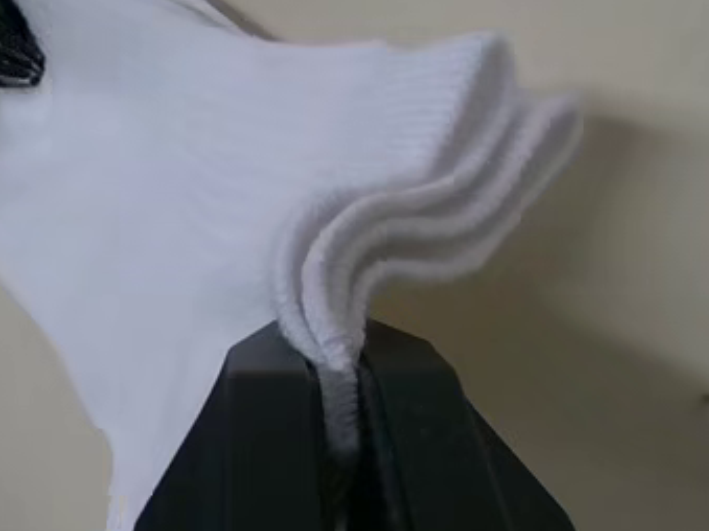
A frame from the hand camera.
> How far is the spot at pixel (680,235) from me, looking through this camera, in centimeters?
About 12.1 centimeters.
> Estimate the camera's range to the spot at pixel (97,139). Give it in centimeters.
I'd say 18.8 centimeters.
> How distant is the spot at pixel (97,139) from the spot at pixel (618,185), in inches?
They're about 4.6 inches apart.
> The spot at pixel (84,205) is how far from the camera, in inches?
That's 7.3 inches.
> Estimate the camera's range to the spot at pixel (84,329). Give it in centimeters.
Approximately 17.6 centimeters.
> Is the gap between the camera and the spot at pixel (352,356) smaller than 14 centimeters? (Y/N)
Y.
